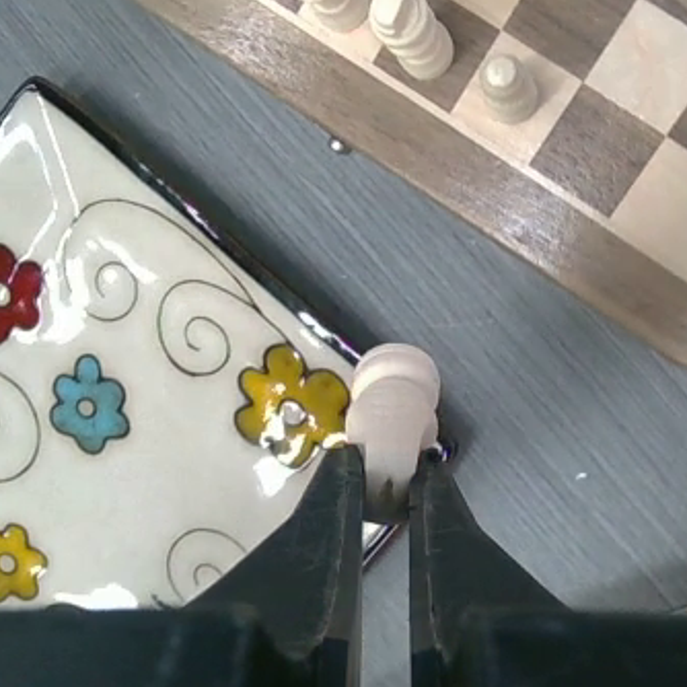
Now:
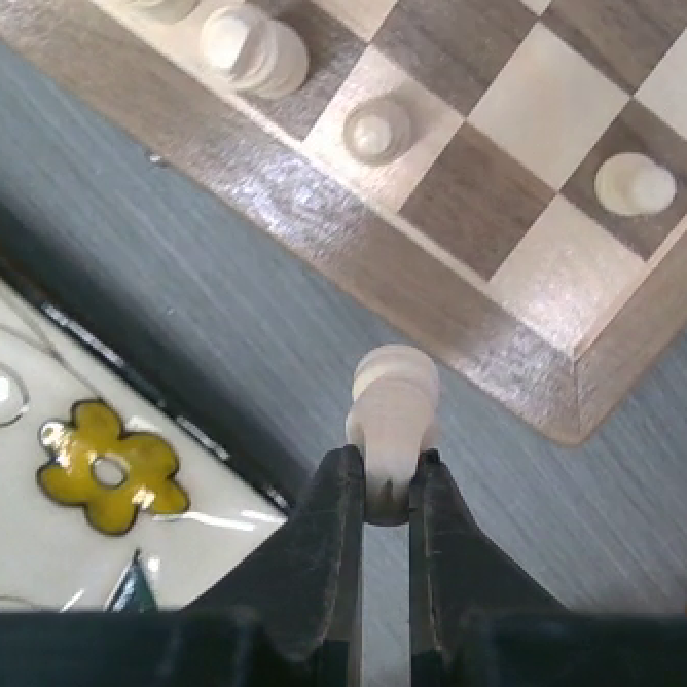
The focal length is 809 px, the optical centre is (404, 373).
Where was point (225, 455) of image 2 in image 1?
hidden
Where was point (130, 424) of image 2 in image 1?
[311, 364]
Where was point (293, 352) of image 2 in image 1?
[445, 307]
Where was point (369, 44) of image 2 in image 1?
[501, 30]
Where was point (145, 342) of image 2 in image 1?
[324, 301]
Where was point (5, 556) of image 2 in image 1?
[206, 490]
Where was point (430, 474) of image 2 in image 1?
on the gripper
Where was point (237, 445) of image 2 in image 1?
hidden
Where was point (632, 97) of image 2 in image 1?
out of view
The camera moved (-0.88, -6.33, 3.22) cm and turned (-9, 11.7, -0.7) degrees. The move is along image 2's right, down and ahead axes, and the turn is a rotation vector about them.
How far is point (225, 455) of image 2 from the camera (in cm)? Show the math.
Same point in image 1: hidden, so can't triangulate
Estimated depth ≈ 24.0 cm
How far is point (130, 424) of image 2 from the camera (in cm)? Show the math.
Same point in image 1: (311, 364)
Lens distortion: small
With the camera's turn undone = (311, 364) rotated by (9, -11.7, 0.7) degrees = (135, 229)
Disparity in y = 229 - 424 = -195 px
Pixels from centre = 229 - 373 = -144 px
Depth = (focal length * move down - pixels from centre * move ahead) / disparity = (809 * (-6.33) - (-144) * 3.22) / (-195) = (-5120.97 - (-463.68)) / (-195) = -4657.29 / (-195) = 23.9 cm
